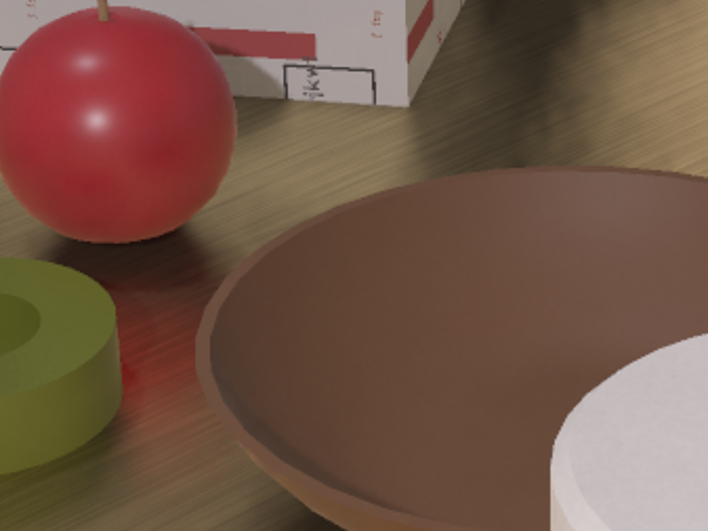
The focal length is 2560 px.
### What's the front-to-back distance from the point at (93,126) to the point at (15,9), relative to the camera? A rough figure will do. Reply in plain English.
Around 113 mm deeper.

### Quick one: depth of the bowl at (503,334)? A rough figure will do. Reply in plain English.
Estimated at 574 mm.

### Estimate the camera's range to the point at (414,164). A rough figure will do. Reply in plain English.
Approximately 669 mm.

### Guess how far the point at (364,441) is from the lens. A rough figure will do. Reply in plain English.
Somewhere near 540 mm.

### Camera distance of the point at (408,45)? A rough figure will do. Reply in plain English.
Somewhere near 693 mm.

